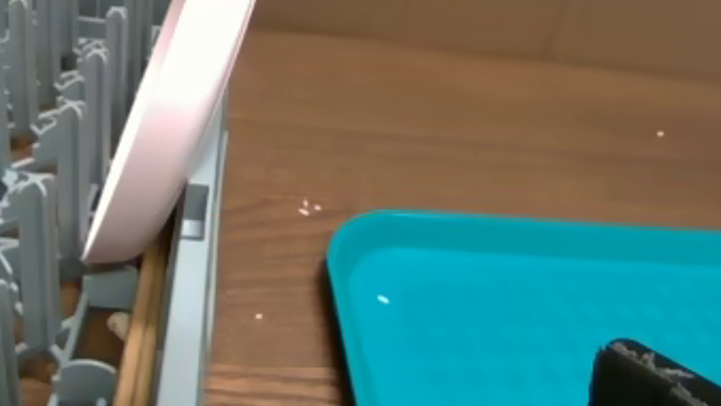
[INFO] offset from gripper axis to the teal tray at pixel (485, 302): 113 mm right, 164 mm down.
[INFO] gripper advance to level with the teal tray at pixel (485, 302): 204 mm.
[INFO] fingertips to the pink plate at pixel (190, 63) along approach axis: 142 mm.
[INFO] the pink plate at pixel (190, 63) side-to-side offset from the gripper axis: 23 mm left.
